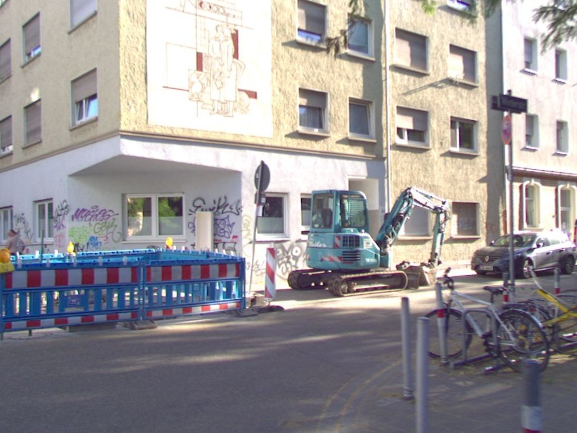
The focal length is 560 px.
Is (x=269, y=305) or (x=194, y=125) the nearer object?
(x=269, y=305)

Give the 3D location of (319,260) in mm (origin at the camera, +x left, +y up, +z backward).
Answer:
(-779, -1057, -13943)

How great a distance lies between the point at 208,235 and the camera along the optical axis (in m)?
15.6

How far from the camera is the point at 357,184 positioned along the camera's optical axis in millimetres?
18356

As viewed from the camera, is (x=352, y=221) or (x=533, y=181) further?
(x=533, y=181)

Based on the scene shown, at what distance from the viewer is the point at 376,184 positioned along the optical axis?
743 inches

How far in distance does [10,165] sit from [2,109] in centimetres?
243

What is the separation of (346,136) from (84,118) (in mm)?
7998

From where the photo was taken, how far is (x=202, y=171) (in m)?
14.9

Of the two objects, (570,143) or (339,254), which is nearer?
(339,254)

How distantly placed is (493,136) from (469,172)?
7.66 ft

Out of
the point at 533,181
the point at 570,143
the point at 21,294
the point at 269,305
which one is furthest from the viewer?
the point at 570,143

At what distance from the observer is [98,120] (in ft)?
48.1

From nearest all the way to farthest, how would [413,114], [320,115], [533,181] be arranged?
[320,115] < [413,114] < [533,181]

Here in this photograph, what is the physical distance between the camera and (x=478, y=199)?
22226 mm

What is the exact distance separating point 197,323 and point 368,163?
10332mm

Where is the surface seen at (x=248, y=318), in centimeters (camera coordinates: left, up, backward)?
(78, -193, -1084)

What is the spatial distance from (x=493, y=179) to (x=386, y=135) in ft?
20.9

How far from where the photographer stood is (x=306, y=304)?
1395 cm

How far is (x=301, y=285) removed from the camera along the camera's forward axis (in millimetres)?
14450

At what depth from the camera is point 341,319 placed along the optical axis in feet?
38.5

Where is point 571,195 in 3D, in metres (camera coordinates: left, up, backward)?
(-13.56, 0.94, -26.97)

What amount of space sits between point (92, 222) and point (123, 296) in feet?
24.8
